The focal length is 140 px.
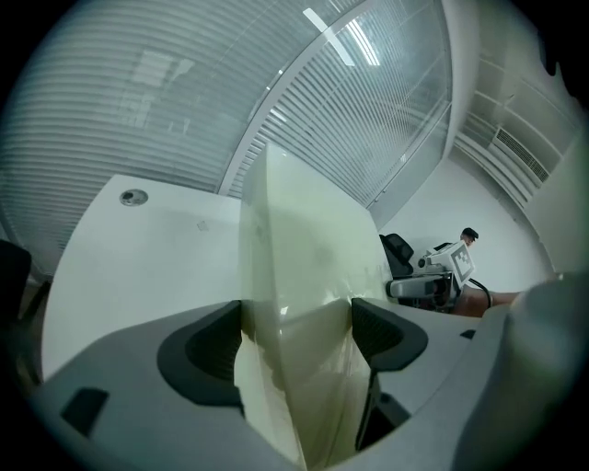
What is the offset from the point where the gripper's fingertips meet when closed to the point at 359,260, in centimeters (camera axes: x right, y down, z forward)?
(5.0, -2.9, 0.8)

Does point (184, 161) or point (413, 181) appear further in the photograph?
point (413, 181)

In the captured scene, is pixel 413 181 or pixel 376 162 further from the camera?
pixel 413 181

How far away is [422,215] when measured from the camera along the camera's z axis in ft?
4.903

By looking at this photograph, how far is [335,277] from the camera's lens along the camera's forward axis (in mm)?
96

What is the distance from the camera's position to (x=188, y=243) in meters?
0.230

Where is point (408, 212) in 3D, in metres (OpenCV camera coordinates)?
(1.578, -0.296, 1.610)

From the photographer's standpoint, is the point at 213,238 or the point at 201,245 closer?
the point at 201,245

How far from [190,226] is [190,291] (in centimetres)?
14.6

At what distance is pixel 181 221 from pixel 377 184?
1.148 m

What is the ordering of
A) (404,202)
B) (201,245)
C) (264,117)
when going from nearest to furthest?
(201,245) → (264,117) → (404,202)

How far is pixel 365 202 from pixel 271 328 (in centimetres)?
117.7

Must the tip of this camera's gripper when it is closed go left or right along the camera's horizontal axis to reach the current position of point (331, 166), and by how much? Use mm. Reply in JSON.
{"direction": "right", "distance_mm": 164}

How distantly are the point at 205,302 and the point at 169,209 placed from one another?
0.227 meters

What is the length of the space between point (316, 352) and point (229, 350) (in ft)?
0.164

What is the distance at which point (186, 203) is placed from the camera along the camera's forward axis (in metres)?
0.290

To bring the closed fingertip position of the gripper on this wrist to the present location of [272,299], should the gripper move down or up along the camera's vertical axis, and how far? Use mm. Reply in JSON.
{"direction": "up", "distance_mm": 22}

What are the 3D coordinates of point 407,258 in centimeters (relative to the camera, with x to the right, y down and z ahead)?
(100.4, 21.4, 103.4)

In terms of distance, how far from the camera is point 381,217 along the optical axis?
145.9 cm

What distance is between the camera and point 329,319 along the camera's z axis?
7.9cm

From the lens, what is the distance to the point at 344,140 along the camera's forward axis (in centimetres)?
51.9

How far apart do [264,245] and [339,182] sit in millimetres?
743

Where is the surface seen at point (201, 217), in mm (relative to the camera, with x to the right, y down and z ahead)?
(-224, -40, 294)

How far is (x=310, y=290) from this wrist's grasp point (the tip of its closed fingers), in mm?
39

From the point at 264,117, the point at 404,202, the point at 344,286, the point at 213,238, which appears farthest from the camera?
the point at 404,202

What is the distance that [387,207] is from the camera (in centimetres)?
133.5

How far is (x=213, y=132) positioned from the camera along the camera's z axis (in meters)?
0.295
